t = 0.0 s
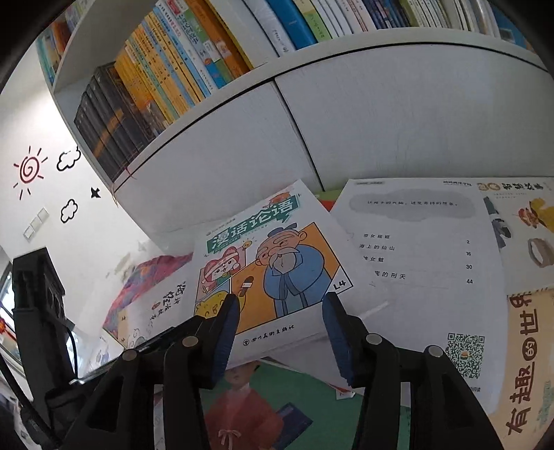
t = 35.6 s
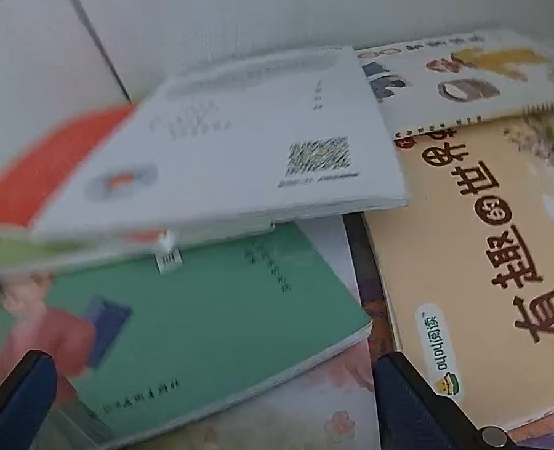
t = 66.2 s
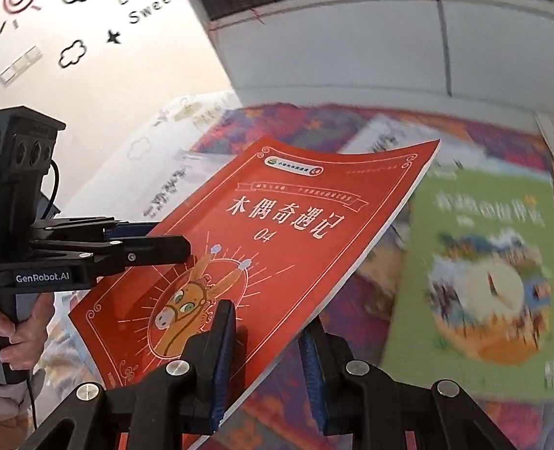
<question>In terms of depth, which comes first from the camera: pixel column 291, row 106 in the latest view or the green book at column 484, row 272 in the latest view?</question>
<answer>the green book at column 484, row 272 in the latest view</answer>
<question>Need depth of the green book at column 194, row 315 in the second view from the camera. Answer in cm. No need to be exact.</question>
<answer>about 13 centimeters</answer>
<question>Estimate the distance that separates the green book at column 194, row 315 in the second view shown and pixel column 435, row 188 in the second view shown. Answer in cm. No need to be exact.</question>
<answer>about 11 centimeters</answer>
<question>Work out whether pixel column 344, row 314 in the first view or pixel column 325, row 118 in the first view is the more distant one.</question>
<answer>pixel column 325, row 118 in the first view</answer>
